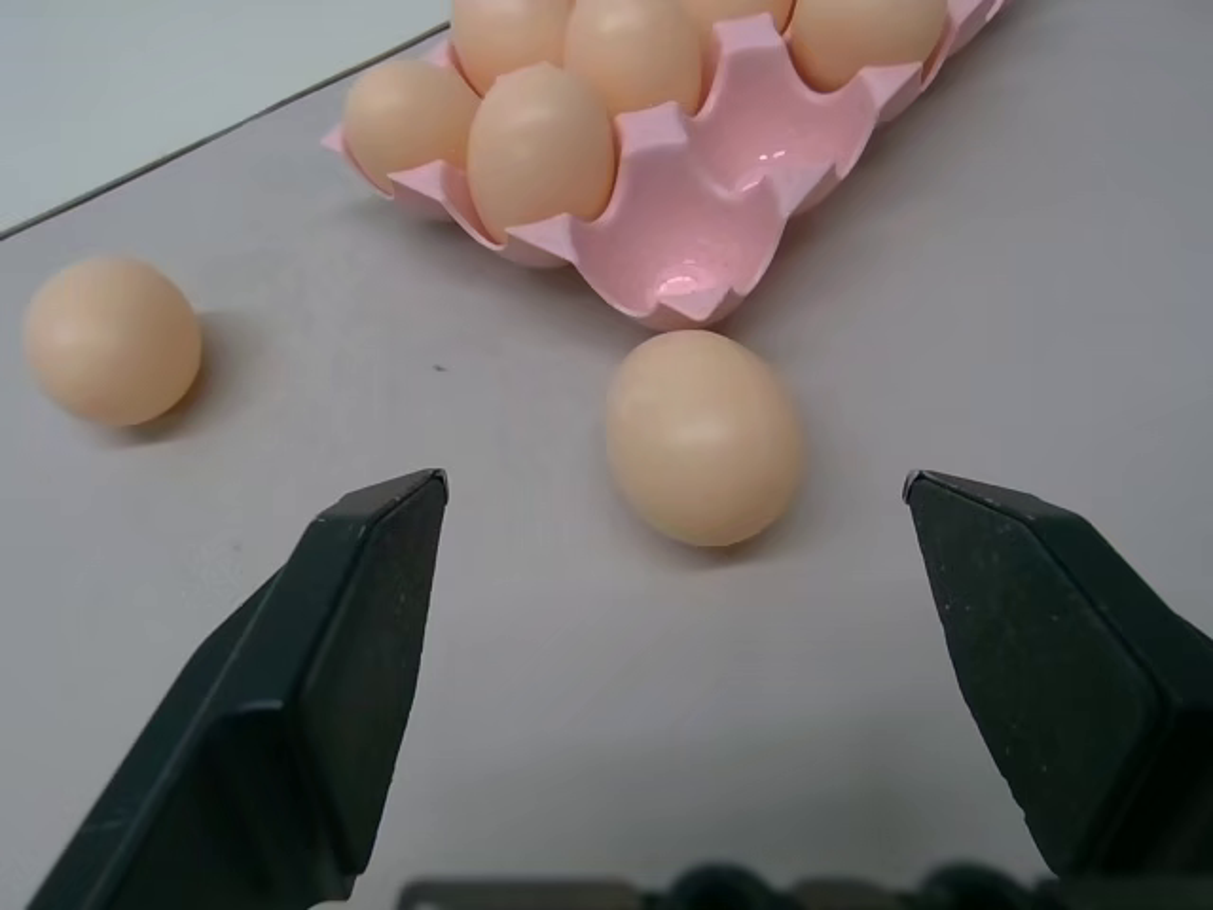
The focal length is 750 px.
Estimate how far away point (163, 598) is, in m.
0.166
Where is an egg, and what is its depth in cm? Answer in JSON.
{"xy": [706, 436], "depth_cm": 13.6}
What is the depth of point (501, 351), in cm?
19.6
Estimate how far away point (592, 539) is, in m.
0.160
